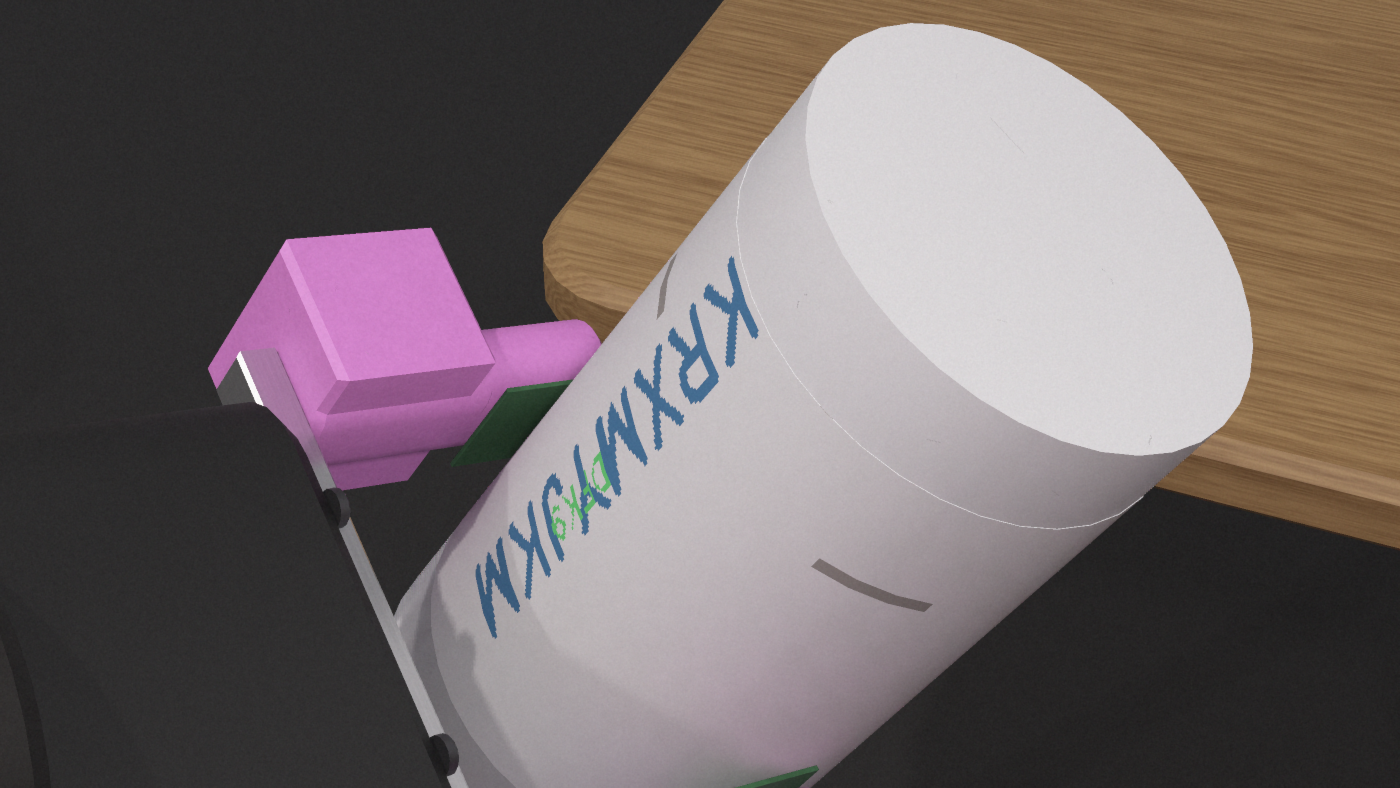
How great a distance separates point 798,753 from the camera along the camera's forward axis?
1.014 feet

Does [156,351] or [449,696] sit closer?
[449,696]

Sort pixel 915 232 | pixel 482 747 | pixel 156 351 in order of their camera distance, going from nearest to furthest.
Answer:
pixel 915 232 → pixel 482 747 → pixel 156 351

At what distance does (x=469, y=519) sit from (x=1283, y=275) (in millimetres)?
644

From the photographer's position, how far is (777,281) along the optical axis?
0.266 metres

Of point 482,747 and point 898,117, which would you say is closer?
point 898,117

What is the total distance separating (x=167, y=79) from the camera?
188.3 cm

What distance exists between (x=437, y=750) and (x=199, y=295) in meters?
1.422

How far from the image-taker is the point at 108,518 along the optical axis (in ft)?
0.919

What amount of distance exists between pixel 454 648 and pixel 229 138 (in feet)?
5.072

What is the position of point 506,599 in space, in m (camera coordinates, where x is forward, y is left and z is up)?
(0.313, 0.024, -0.026)

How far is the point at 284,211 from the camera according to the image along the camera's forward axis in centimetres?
175.0

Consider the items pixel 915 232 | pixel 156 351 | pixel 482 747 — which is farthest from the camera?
pixel 156 351

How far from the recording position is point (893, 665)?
293mm

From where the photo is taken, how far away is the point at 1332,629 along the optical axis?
1434mm

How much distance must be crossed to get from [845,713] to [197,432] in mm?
85

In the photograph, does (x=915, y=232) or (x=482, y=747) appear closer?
(x=915, y=232)

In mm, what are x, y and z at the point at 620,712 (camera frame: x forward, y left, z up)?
(305, 10, -39)

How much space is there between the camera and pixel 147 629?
274 millimetres

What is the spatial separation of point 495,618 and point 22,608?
0.067m

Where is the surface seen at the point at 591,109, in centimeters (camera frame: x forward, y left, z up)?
(185.7, 8.1, 21.3)

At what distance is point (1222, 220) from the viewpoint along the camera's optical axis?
951 mm

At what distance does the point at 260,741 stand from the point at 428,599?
0.206 ft
